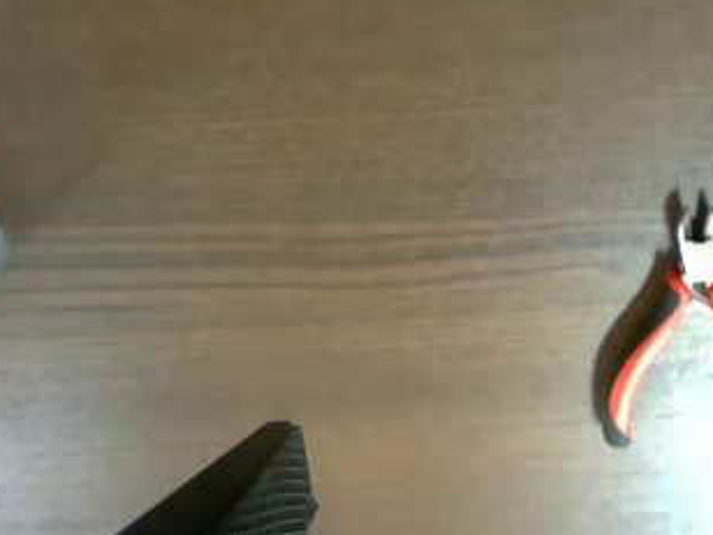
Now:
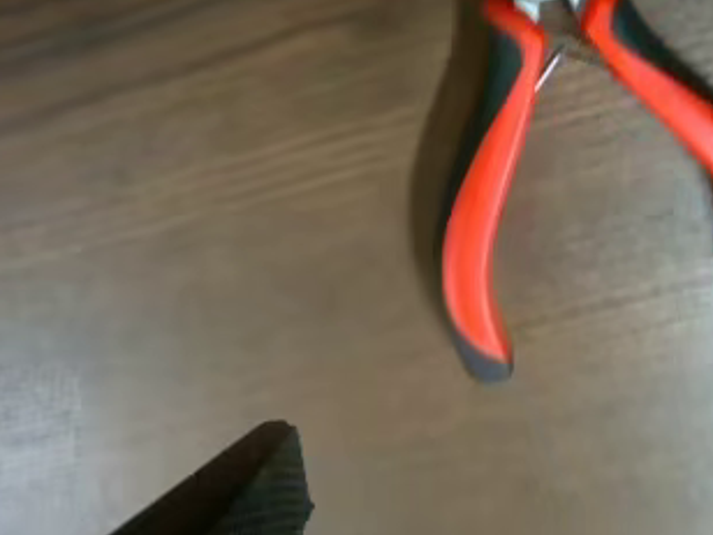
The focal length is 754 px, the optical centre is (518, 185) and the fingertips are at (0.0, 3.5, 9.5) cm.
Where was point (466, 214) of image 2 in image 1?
[632, 363]
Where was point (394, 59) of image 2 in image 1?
[615, 285]
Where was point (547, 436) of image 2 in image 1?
[628, 481]
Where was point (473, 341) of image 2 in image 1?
[618, 425]
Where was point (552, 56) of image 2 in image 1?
[690, 301]
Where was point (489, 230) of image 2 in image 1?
[640, 372]
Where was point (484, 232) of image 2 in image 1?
[637, 373]
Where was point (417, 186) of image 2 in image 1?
[604, 344]
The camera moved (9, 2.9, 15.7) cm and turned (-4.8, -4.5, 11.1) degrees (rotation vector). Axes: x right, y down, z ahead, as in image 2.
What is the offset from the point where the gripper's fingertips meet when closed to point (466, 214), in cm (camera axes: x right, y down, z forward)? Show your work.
Match in image 1: (632, 363)
Lens distortion: small
With the camera's turn undone = (632, 363) rotated by (4.8, 4.5, -11.1) degrees = (717, 269)
Disparity in x = 717 − 466 = 251 px
Pixels from centre = 717 − 518 = 199 px
Depth = (focal length × move right − pixels from centre × move ahead) / disparity = (754 × 9 − 199 × 15.7) / 251 = (6786 − 3124.3) / 251 = 3661.7 / 251 = 14.6 cm
Right of the camera = (x − centre x) × depth / focal length = (466 − 518) × 14.6 / 754 = -1.0 cm
Down from the camera = (y − centre y) × depth / focal length = (214 − 185) × 14.6 / 754 = 0.6 cm
Offset = (right, down, depth) − fingertips = (-1.0, 0.6, 14.6) − (0.0, 3.5, 9.5) = (-1.0, -2.9, 5.1) cm
Between the fingers? no
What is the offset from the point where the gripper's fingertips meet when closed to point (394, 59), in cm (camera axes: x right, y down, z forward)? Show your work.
Match in image 1: (615, 285)
Lens distortion: small
With the camera's turn undone = (615, 285) rotated by (4.8, 4.5, -11.1) degrees = (686, 196)
Disparity in x = 686 − 394 = 292 px
Pixels from centre = 686 − 518 = 168 px
Depth = (focal length × move right − pixels from centre × move ahead) / disparity = (754 × 9 − 168 × 15.7) / 292 = (6786 − 2637.6) / 292 = 4148.4 / 292 = 14.2 cm
Right of the camera = (x − centre x) × depth / focal length = (394 − 518) × 14.2 / 754 = -2.3 cm
Down from the camera = (y − centre y) × depth / focal length = (59 − 185) × 14.2 / 754 = -2.4 cm
Offset = (right, down, depth) − fingertips = (-2.3, -2.4, 14.2) − (0.0, 3.5, 9.5) = (-2.3, -5.9, 4.7) cm
Between the fingers? no
